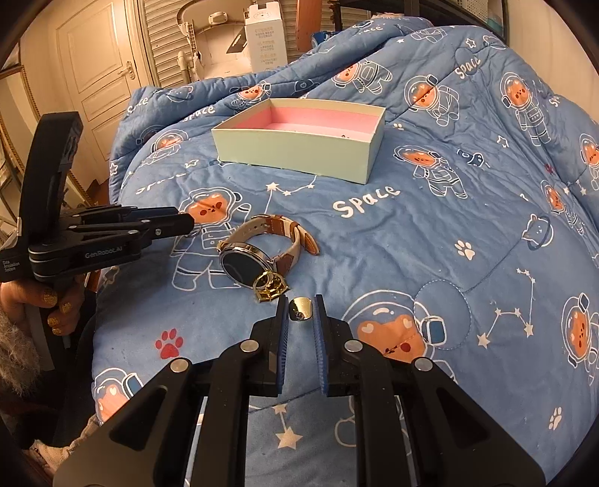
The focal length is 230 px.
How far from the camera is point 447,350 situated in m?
0.115

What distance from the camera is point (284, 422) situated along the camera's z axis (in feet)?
0.317

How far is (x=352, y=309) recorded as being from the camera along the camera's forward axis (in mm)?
143

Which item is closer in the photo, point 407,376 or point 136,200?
point 407,376

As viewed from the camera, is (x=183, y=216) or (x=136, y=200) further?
(x=136, y=200)

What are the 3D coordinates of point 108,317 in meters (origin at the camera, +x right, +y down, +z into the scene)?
(-0.160, 0.064, 0.136)

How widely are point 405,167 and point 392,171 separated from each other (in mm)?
23

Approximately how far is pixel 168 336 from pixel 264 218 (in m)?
0.118

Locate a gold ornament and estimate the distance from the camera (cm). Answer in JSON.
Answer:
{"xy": [270, 286], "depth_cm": 15.3}

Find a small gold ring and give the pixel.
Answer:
(302, 308)

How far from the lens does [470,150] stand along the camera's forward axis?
27.5 centimetres

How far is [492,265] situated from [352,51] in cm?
45.5

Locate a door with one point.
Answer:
[100,67]

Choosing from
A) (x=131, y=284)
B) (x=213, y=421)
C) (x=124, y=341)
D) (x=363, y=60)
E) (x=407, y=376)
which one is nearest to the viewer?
(x=213, y=421)

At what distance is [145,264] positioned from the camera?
17.1cm

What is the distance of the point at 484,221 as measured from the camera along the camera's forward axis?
0.180m

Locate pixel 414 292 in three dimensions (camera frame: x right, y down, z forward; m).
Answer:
(0.082, 0.036, 0.147)

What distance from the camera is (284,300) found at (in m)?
0.116

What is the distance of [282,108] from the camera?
0.348m

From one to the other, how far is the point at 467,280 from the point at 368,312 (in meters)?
0.091
